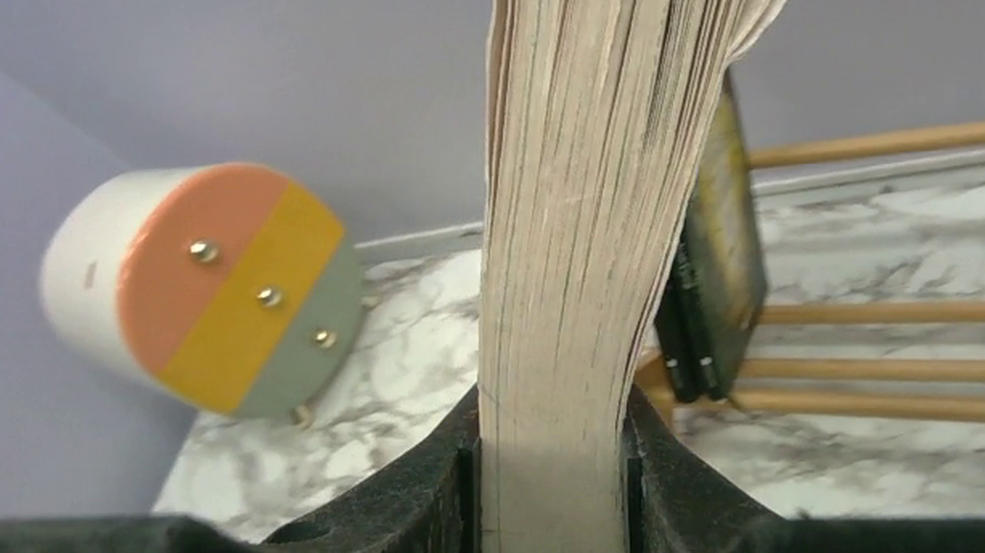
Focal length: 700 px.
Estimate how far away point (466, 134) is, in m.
0.689
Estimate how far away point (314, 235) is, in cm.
69.9
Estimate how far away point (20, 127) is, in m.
0.729
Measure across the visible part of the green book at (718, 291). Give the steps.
True size ≈ 17.9 cm
Opposite edges: (703, 391), (742, 136)
Size in pixels = √((742 − 703)² + (391 − 136)²) = 258 px
